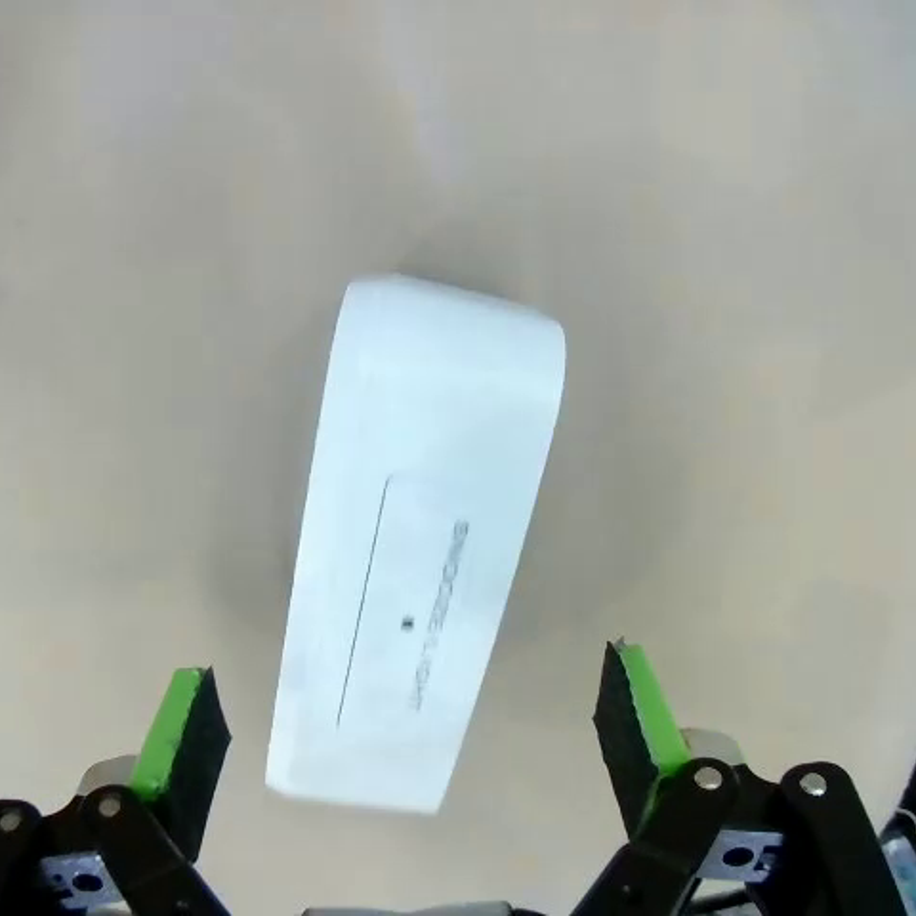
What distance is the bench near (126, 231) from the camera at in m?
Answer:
0.199 meters
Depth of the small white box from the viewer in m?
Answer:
0.142 meters
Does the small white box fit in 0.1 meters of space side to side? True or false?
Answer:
true
